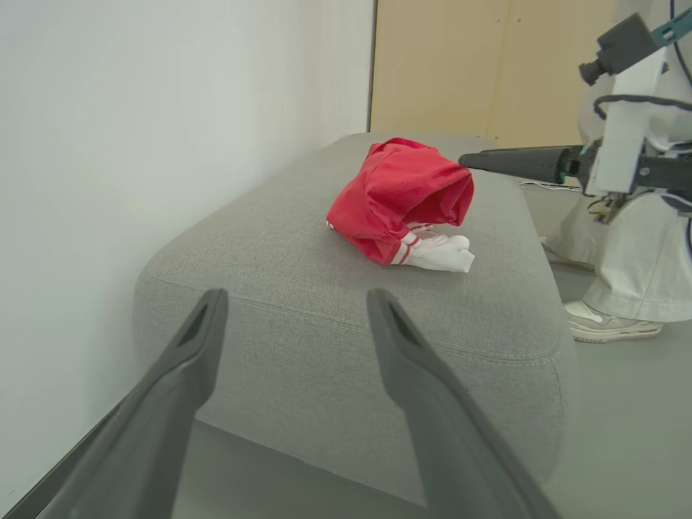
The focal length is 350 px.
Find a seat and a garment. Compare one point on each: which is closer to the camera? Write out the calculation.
Seat: pixel (276, 245), depth ≈ 45.7 cm
Garment: pixel (398, 195), depth ≈ 34.5 cm
Compare the depths: 34.5 < 45.7
Closer to the camera: garment
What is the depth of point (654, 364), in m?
0.71
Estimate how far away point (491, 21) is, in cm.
157.8
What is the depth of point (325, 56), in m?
1.18
